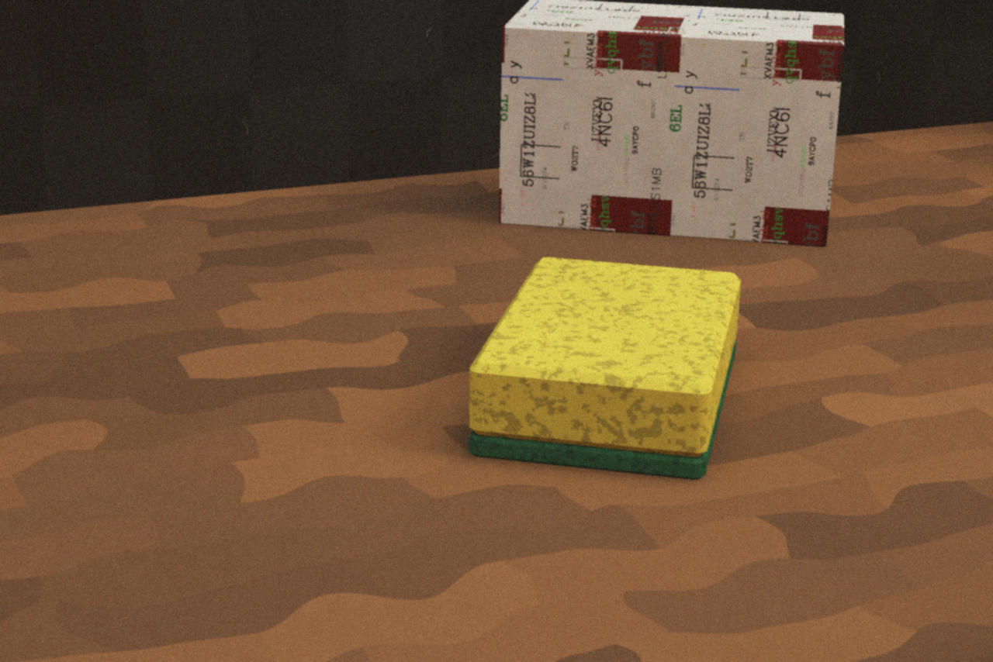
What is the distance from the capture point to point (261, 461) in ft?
1.51

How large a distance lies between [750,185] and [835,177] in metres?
0.11

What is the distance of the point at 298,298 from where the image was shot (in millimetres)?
581

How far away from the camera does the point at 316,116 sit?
2.698 ft

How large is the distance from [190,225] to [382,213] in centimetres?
7.3

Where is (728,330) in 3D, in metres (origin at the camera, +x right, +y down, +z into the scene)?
(0.065, 0.000, 0.493)

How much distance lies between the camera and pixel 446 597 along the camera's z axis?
1.293 ft

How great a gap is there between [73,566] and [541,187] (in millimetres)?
297

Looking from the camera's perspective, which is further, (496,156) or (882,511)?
(496,156)

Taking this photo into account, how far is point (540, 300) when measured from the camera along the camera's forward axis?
0.51m

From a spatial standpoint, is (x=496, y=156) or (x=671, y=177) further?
(x=496, y=156)

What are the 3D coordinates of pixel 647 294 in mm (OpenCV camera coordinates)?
(44, -10, 511)

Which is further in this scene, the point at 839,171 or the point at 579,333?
the point at 839,171

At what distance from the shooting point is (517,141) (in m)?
0.65

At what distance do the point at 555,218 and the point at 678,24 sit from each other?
0.277 feet

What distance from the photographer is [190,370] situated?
519 millimetres

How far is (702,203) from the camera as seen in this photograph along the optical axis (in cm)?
64.8
